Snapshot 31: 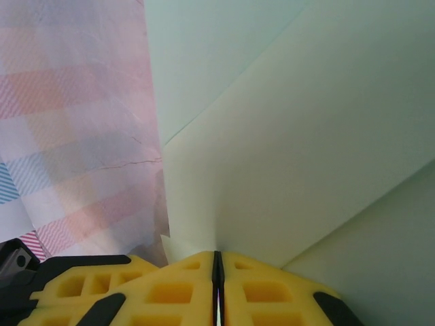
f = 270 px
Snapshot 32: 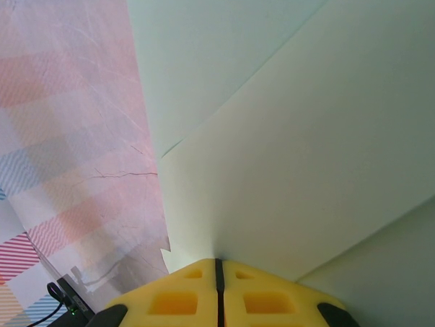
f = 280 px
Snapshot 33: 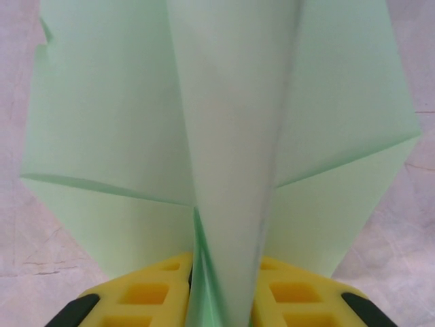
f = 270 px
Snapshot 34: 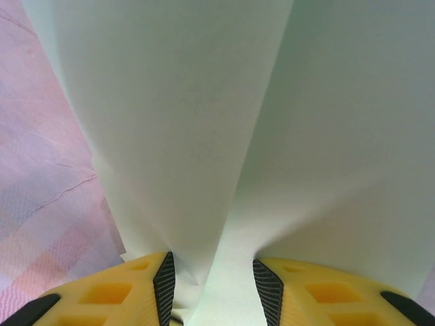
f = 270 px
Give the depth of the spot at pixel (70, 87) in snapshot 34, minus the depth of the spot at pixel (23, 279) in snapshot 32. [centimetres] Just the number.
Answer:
-55.5
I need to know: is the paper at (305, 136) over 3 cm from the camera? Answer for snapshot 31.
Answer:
Yes
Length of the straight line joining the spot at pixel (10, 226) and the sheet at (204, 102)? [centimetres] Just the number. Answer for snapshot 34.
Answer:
16.9
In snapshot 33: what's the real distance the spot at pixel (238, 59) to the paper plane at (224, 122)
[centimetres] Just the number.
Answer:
2.0
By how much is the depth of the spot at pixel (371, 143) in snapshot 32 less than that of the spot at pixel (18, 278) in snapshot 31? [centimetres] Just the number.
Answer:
7.0
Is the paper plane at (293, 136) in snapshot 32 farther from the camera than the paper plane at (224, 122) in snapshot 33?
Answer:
No
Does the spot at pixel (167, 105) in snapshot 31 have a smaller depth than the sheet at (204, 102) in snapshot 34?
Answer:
No
